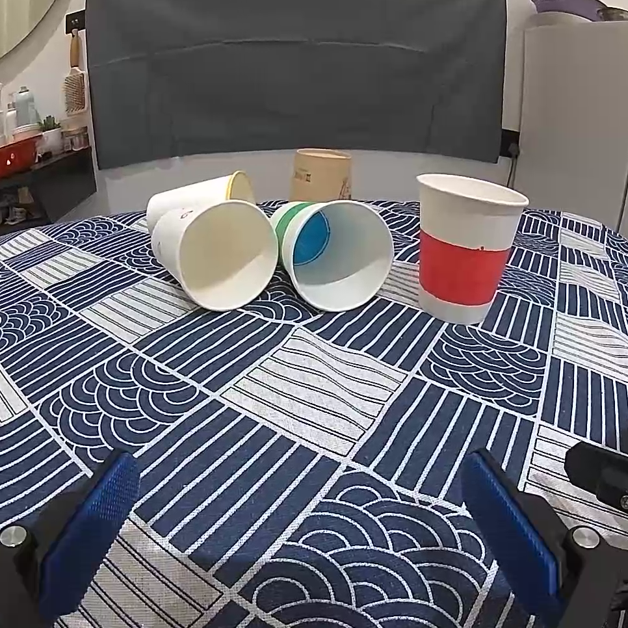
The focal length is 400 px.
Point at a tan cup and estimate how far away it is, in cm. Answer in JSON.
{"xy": [321, 174], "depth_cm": 32.1}
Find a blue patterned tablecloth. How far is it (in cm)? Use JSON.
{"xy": [300, 412], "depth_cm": 18.8}
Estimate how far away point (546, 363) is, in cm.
21.9
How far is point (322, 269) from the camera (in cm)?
30.6
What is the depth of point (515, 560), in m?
0.073
